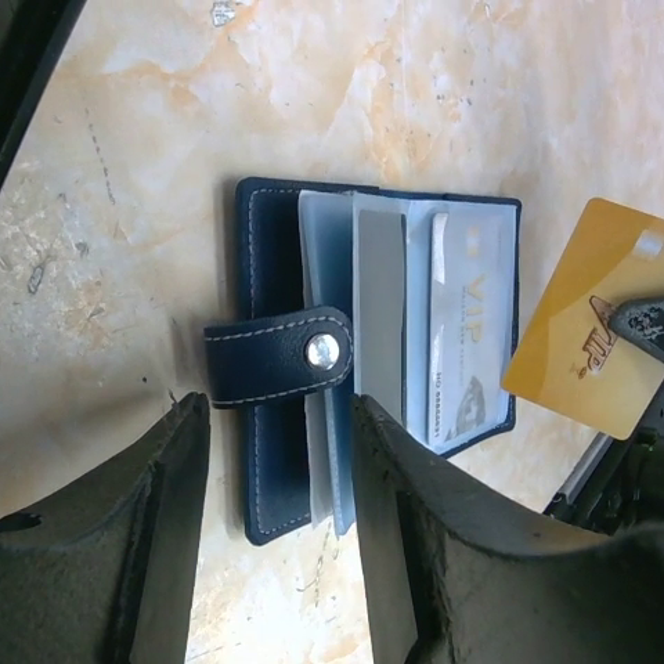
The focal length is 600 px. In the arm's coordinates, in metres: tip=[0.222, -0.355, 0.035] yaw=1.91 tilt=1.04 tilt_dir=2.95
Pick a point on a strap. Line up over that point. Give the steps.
Strap: at (280, 357)
Going straight down, the gripper lands at: (275, 409)
Gap right in the picture ≈ 0.000 m
Gap up in the picture ≈ 0.013 m
Picture right, in the arm's axes = (cos(yaw), sin(yaw)) = (cos(1.91), sin(1.91)) = (-0.333, 0.943)
Picture up, in the arm's axes = (-sin(yaw), cos(yaw)) = (-0.943, -0.333)
Move = gap right × picture right + gap up × picture up = 0.000 × (-0.333, 0.943) + 0.013 × (-0.943, -0.333) = (-0.012, -0.004) m
Target = tip + move = (0.222, -0.355) + (-0.012, -0.004) = (0.210, -0.359) m
Distance to move = √((-0.012)² + (-0.004)²) = 0.013 m
Lined up before moving (within 0.02 m)? 0.013 < 0.02, so yes
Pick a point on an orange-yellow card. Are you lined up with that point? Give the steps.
Orange-yellow card: at (606, 329)
Going straight down, the gripper lands at: (275, 409)
Gap right in the picture ≈ 0.153 m
Gap up in the picture ≈ 0.017 m
Picture right, in the arm's axes = (cos(yaw), sin(yaw)) = (cos(1.91), sin(1.91)) = (-0.333, 0.943)
Picture up, in the arm's axes = (-sin(yaw), cos(yaw)) = (-0.943, -0.333)
Move = gap right × picture right + gap up × picture up = 0.153 × (-0.333, 0.943) + 0.017 × (-0.943, -0.333) = (-0.067, 0.139) m
Target = tip + move = (0.222, -0.355) + (-0.067, 0.139) = (0.155, -0.216) m
Distance to move = √((-0.067)² + 0.139²) = 0.154 m
Lined up (within 0.02 m)? 0.154 ≥ 0.02, so no
